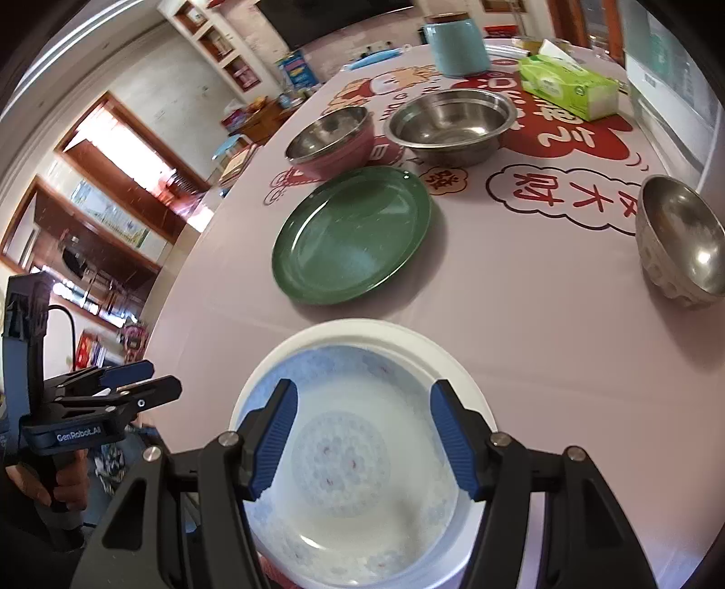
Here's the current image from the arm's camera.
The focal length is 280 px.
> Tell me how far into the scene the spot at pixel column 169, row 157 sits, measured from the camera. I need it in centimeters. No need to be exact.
233 cm
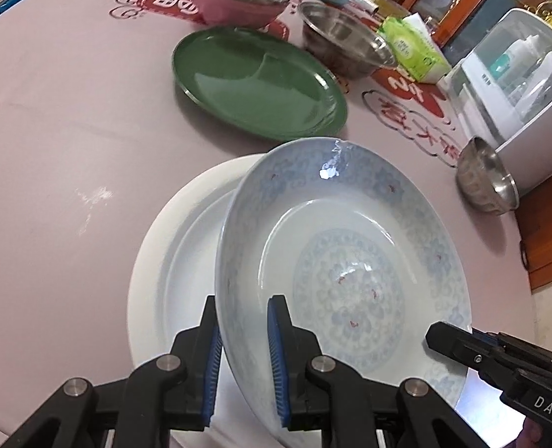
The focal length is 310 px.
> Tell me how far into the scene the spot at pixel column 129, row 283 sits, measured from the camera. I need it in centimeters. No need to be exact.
16 cm
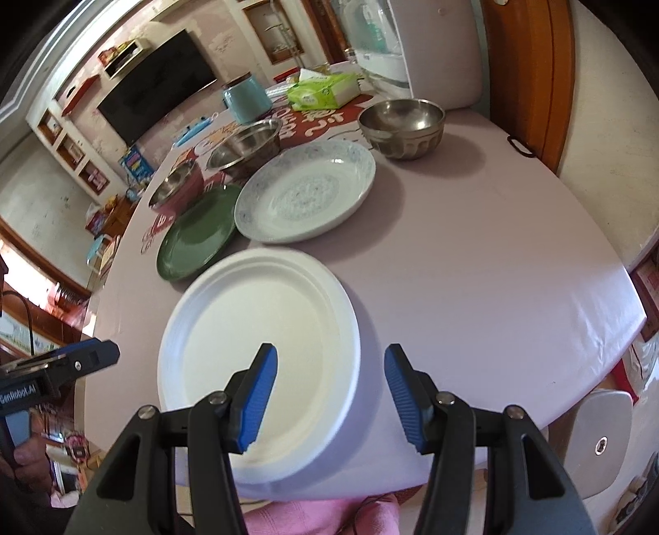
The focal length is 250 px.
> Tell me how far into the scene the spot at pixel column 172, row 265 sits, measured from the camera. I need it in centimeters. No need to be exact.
32 cm
